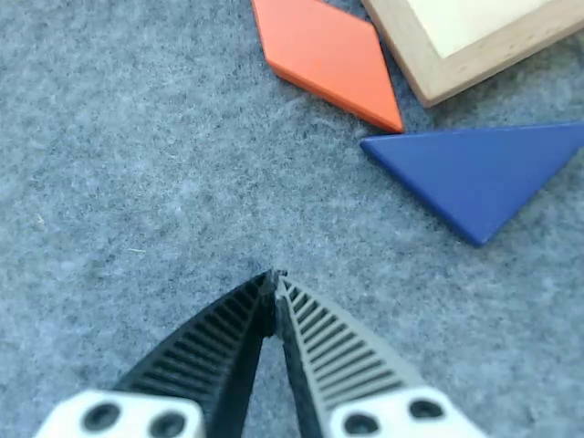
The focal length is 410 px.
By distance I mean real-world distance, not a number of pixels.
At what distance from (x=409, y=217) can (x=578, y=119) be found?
58 millimetres

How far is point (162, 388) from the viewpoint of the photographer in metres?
0.082

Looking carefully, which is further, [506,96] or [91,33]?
[91,33]

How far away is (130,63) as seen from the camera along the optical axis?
15.2 centimetres

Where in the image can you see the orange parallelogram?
[324, 55]

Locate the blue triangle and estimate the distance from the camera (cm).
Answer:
(484, 174), 12.0 cm

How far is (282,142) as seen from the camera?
0.459ft

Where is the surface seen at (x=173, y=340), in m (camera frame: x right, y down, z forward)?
(-0.027, 0.028, 0.095)

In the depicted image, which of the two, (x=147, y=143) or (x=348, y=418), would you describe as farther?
(x=147, y=143)

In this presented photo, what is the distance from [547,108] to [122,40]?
0.146 meters

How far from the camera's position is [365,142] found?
128 mm

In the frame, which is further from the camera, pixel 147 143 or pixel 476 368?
pixel 147 143

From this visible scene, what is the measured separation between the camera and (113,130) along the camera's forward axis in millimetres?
151

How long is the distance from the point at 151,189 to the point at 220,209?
0.027m

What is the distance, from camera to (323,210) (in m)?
0.136

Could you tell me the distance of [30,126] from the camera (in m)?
0.157

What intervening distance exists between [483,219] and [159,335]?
0.364 ft

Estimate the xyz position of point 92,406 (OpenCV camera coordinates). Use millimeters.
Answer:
(-35, 33, 72)

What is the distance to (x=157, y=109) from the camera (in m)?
0.149
